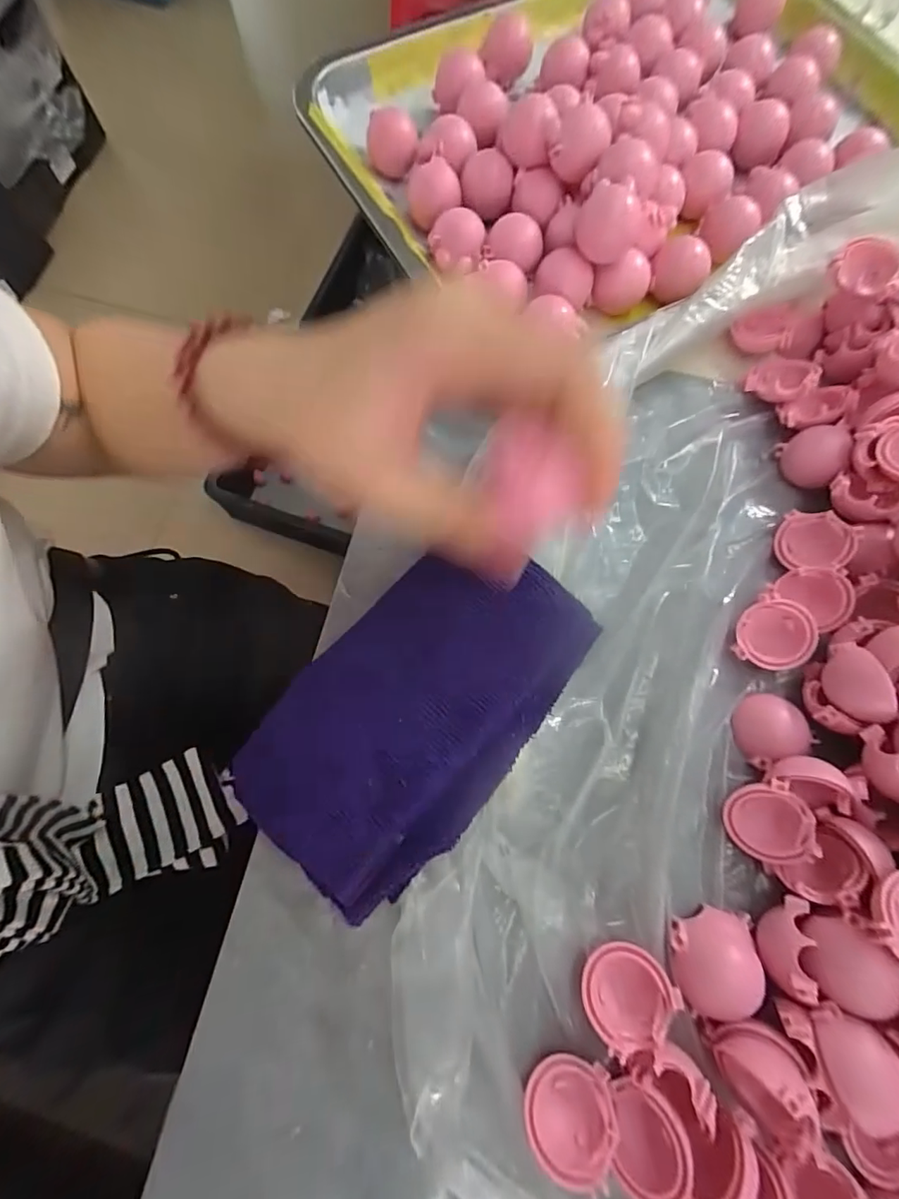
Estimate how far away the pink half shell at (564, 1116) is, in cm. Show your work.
Edge pixels: (562, 1052), (579, 1194)
True span ≈ 4.7 cm
Span in the image = √((579 − 562)² + (1194 − 1052)²) = 143 px
Focal length ≈ 480 px
Depth = focal length × true span / span in the image = 480 × 4.7 / 143 = 15.8 cm
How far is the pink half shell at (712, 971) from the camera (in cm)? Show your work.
Edge pixels: (719, 909), (720, 1023)
True span ≈ 4.1 cm
Span in the image = √((720 − 719)² + (1023 − 909)²) = 114 px
Depth = focal length × true span / span in the image = 480 × 4.1 / 114 = 17.3 cm
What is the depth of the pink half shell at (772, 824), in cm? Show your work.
Edge pixels: (723, 824), (816, 824)
True span ≈ 3.6 cm
Span in the image = 816 − 723 = 93 px
Depth = focal length × true span / span in the image = 480 × 3.6 / 93 = 18.6 cm
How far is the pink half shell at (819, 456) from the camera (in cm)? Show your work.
Edge pixels: (778, 455), (850, 455)
True span ≈ 3.5 cm
Span in the image = 850 − 778 = 72 px
Depth = focal length × true span / span in the image = 480 × 3.5 / 72 = 23.3 cm
